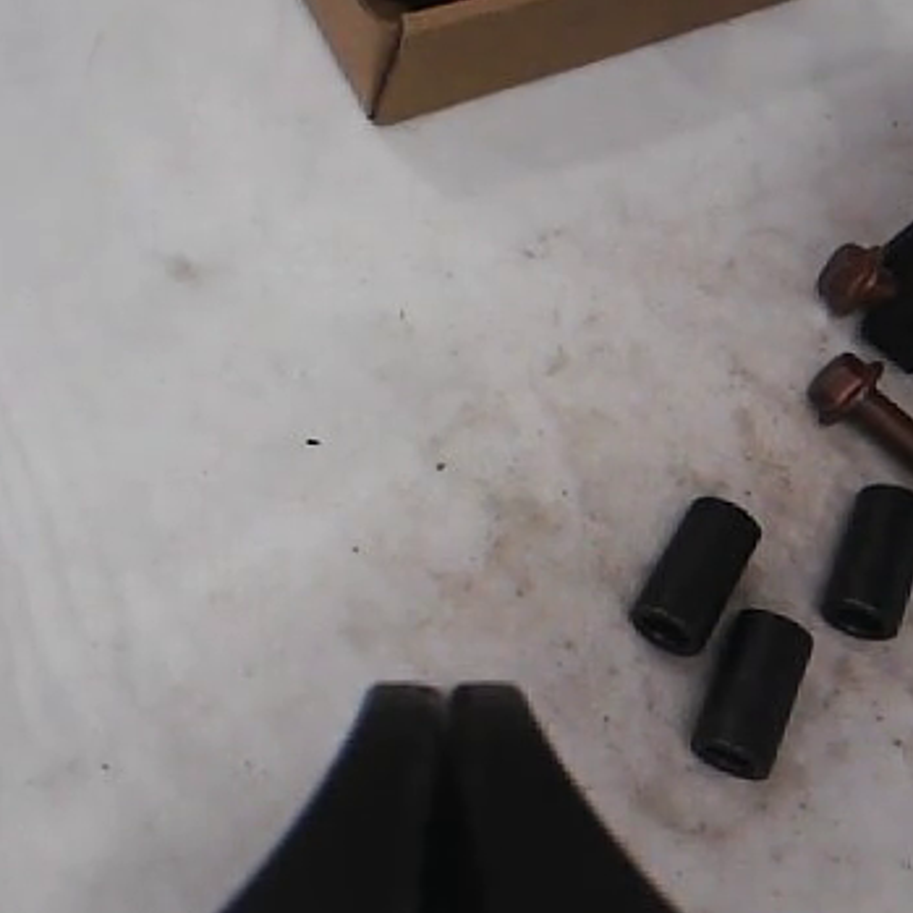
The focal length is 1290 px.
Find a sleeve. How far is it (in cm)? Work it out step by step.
Location: (880, 561)
Opposite edges: (853, 634), (900, 487)
Size in the image = √((900 - 853)² + (634 - 487)²) = 154 px
Physical size ≈ 3.7 cm
Distance from the camera = focal length · physical size / size in the image = 1290 · 3.7 / 154 = 31.0 cm
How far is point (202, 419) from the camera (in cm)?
29.9
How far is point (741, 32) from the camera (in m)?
0.378
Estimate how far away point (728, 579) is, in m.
0.292
